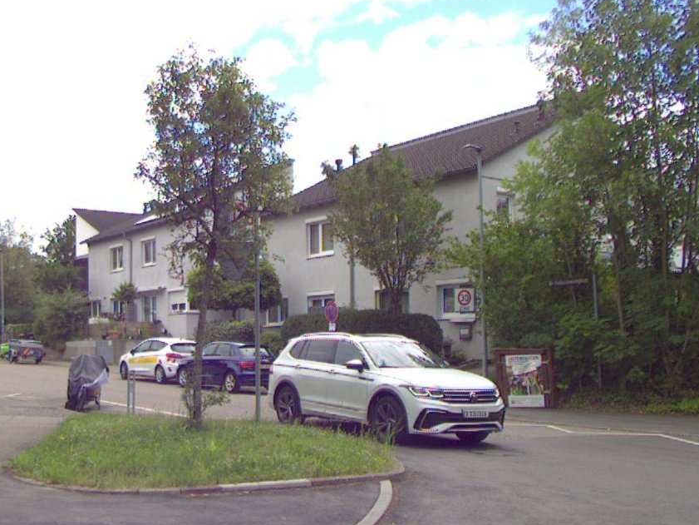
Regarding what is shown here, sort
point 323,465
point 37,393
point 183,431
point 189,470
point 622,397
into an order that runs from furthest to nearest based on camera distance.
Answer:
point 622,397 > point 37,393 > point 183,431 > point 323,465 > point 189,470

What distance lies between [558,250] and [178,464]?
1578 centimetres

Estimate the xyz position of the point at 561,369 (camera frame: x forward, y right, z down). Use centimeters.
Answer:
(2050, 484, 246)

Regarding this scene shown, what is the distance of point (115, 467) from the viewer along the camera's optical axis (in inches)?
310

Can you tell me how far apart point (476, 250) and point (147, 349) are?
1108 cm

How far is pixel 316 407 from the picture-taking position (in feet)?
45.3

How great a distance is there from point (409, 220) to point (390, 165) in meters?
1.69

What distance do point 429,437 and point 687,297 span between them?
32.2ft

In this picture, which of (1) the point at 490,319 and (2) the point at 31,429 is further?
(1) the point at 490,319

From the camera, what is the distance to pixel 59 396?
706 inches

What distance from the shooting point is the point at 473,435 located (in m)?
13.4

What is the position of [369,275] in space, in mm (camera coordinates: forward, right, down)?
(29689, 610, 466)

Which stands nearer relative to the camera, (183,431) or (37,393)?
(183,431)

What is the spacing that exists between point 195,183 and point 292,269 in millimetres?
21309

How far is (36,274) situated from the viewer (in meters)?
43.6

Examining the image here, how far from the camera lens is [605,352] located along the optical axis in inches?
840

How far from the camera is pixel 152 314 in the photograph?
124 ft

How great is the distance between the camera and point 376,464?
8.84m

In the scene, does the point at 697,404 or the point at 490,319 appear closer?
the point at 697,404

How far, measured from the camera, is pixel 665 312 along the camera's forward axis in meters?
20.4

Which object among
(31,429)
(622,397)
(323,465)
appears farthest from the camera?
(622,397)

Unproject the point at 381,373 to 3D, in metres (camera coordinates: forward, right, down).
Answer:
(12.66, 0.45, 1.63)

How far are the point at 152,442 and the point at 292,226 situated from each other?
77.8 ft
